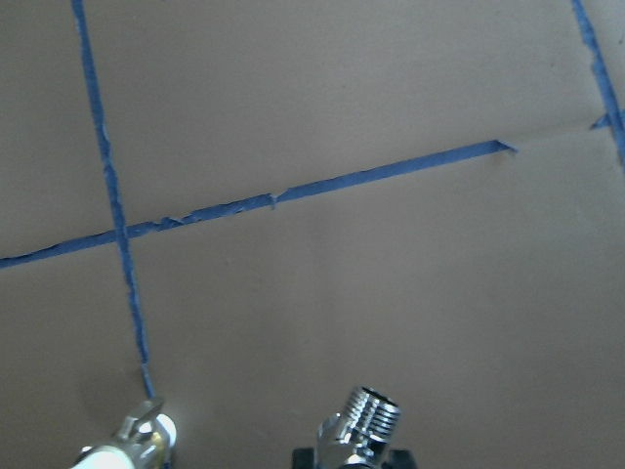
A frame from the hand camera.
What distance is the spot at pixel (212,389) from the camera at, in meters?
approximately 0.350 m
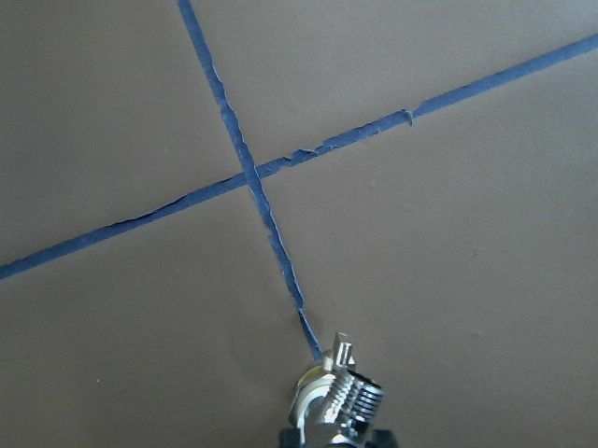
What distance is the spot at pixel (503,286) from the camera at, in meters?
approximately 0.307 m
